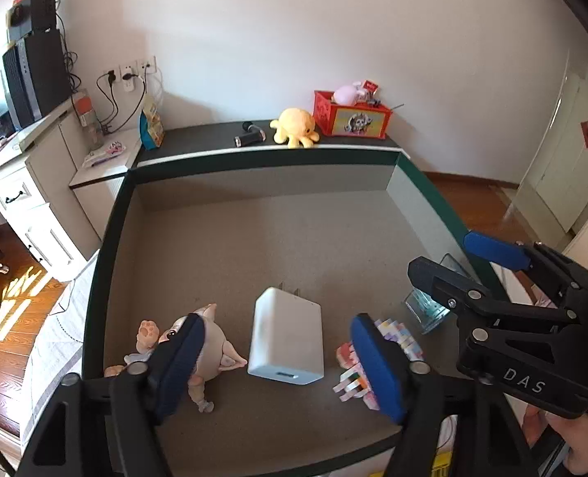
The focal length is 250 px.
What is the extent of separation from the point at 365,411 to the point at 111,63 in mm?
1305

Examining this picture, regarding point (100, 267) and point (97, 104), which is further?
point (97, 104)

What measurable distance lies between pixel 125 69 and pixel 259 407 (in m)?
1.23

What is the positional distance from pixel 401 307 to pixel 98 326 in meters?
0.21

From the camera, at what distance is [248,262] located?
197 mm

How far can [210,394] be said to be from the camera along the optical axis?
0.416 feet

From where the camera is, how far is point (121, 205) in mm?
164

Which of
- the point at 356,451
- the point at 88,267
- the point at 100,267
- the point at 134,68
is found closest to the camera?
the point at 356,451

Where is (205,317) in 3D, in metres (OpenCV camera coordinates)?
(-0.050, 0.045, 0.132)

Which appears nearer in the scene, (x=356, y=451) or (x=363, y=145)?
(x=356, y=451)

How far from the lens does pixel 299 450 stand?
110 millimetres

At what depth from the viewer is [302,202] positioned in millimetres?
253

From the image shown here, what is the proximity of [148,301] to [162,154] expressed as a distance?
886 mm

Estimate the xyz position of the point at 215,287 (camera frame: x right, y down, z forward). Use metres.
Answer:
(-0.058, 0.036, 0.178)

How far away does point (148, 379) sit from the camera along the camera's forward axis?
0.06 meters

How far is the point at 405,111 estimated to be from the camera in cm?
124.2

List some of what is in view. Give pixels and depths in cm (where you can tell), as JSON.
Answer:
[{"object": "white charger", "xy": [286, 338], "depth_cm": 12.8}, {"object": "dark-rimmed box", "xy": [118, 226], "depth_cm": 15.5}, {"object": "case", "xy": [430, 305]}, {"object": "yellow tube", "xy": [438, 469]}, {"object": "pastel block toy", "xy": [397, 338]}, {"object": "pig doll", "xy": [204, 350]}]

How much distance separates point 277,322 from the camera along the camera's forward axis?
131 mm
